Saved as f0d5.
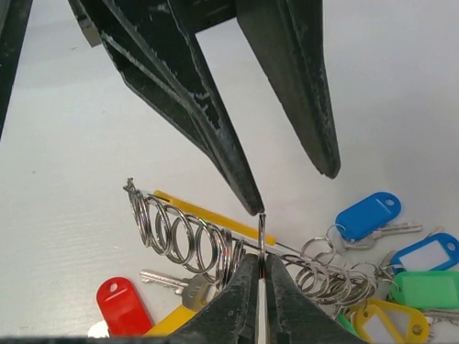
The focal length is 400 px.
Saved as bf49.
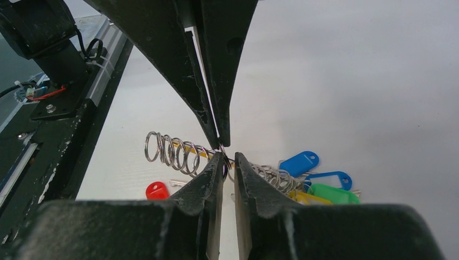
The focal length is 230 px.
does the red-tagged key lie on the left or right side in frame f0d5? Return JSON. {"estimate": "left"}
